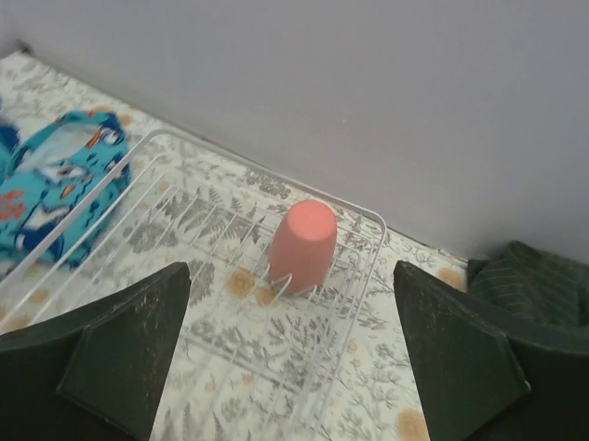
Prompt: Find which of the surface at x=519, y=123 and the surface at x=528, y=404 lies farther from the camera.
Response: The surface at x=519, y=123.

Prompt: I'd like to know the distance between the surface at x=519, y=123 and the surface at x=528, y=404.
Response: 39.0 cm.

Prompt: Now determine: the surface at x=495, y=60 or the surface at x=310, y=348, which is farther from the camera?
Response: The surface at x=310, y=348.

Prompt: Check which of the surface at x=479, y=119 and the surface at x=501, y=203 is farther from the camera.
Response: The surface at x=501, y=203.

